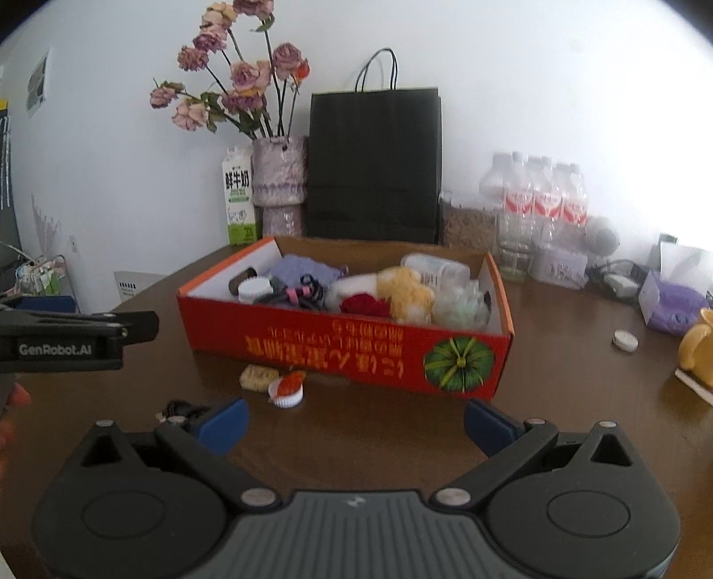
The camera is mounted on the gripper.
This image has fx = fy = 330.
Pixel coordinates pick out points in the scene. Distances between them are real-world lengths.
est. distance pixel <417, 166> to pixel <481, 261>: 22.4 centimetres.
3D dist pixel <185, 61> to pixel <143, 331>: 64.4 centimetres.
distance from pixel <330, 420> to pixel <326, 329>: 7.5 centimetres.
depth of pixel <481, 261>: 43.3 centimetres.
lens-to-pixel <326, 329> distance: 27.8 centimetres.
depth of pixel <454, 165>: 61.1 centimetres.
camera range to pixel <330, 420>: 26.2 centimetres.
